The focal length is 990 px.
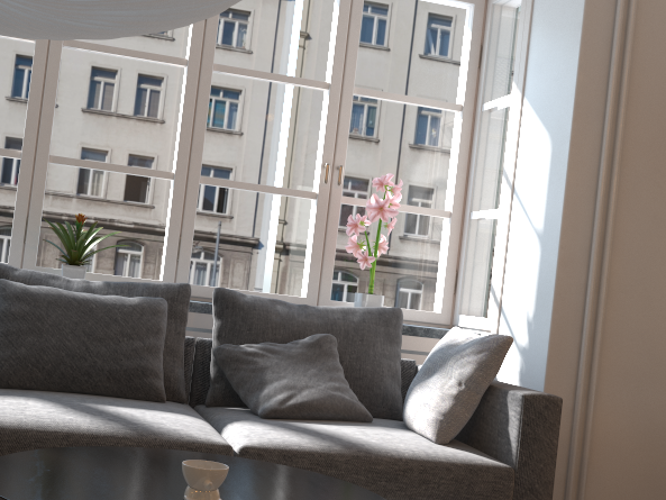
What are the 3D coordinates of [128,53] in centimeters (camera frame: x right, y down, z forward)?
(-93, -90, 450)

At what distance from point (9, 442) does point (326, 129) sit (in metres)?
2.39

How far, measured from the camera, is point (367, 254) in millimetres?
4610

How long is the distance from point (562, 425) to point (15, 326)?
2166 mm

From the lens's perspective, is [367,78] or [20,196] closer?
[20,196]

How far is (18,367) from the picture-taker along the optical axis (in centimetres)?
347

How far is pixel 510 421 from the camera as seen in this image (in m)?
3.41

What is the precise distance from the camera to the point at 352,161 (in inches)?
2171

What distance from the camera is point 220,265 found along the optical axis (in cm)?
5747

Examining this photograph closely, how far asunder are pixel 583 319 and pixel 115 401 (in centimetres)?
189

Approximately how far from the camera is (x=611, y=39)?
412 centimetres

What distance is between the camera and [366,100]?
181 ft

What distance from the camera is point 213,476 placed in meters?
1.86

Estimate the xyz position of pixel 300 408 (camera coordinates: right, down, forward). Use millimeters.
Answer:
(-118, 569, 3560)

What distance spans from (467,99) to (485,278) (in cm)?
2522

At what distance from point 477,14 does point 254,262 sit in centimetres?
5272

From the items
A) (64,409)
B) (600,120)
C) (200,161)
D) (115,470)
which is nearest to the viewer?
(115,470)

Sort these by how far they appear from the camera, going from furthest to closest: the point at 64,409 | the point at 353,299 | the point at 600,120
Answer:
the point at 353,299, the point at 600,120, the point at 64,409

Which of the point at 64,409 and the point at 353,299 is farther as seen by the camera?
the point at 353,299

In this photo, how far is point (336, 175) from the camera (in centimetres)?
476

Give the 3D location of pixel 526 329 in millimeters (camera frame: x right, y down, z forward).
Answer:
(806, 334, 4212)

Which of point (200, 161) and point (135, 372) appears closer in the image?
point (135, 372)

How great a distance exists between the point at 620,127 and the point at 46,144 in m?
2.45
